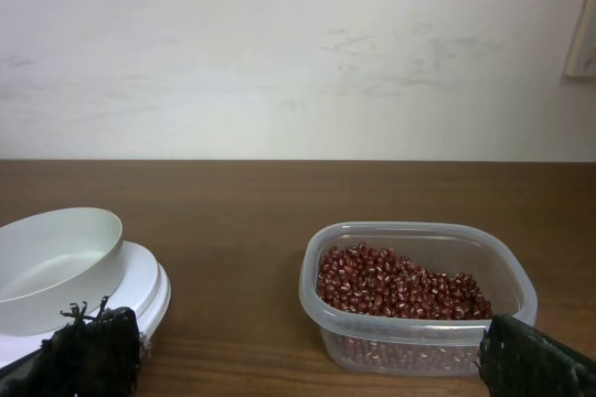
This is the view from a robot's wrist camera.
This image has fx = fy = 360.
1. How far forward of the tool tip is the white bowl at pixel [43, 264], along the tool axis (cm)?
Around 19.6 cm forward.
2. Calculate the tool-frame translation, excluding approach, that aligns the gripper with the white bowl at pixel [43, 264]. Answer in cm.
Go 25.0 cm to the left and 11.8 cm down.
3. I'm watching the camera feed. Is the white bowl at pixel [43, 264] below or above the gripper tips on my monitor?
In the image, the white bowl at pixel [43, 264] is above the gripper tips.
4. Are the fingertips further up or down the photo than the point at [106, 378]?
The fingertips are further up in the photo.
